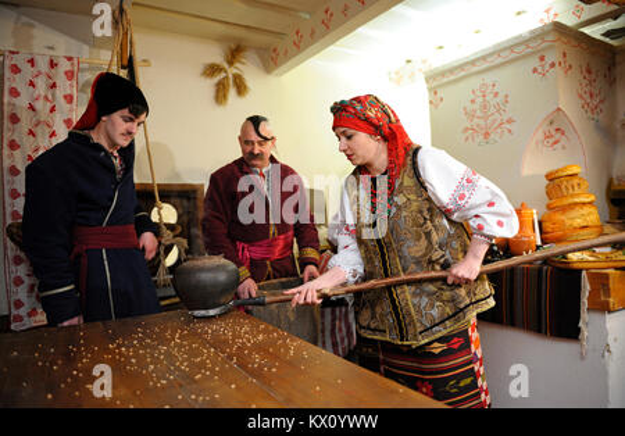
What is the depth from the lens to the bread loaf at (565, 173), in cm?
261.7
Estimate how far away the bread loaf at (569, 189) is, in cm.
262.3
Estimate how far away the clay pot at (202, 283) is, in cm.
162.9
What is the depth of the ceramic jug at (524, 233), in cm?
268.6
